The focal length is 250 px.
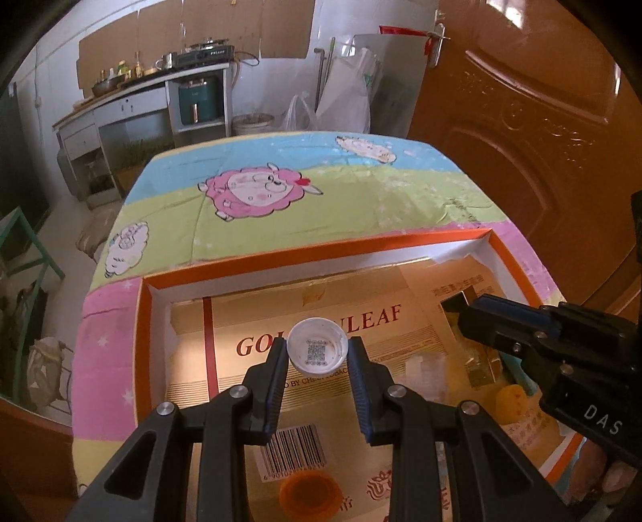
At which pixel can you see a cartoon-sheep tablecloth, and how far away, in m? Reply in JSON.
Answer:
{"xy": [321, 189], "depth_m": 0.255}

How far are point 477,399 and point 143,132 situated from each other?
1949 mm

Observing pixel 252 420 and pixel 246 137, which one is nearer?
pixel 252 420

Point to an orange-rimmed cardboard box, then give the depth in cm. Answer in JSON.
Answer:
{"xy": [281, 257], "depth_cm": 15.2}

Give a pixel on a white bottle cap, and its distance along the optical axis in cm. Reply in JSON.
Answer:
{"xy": [318, 347], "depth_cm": 12.0}

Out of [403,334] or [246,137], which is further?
[246,137]

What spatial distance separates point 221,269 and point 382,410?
4.70 inches

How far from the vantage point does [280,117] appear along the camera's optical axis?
4.603 ft

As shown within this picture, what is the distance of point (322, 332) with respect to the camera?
0.408 ft

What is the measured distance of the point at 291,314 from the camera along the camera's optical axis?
0.158m

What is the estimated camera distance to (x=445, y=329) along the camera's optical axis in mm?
158

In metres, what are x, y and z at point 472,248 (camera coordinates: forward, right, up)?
(0.205, 0.149, 0.031)

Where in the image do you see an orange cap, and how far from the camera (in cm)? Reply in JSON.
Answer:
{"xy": [307, 492], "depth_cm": 8.8}

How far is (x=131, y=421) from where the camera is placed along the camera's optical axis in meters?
0.100

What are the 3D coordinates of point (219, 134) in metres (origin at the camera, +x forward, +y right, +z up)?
(1.212, -0.598, 0.881)

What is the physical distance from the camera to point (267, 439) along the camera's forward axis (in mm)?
66

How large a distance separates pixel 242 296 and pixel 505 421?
20.9 cm

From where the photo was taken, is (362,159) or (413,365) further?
(362,159)

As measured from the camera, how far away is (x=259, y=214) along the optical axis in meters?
0.222

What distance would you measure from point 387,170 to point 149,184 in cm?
32.4

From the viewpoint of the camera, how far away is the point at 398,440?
0.197 ft

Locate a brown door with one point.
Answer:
(542,121)
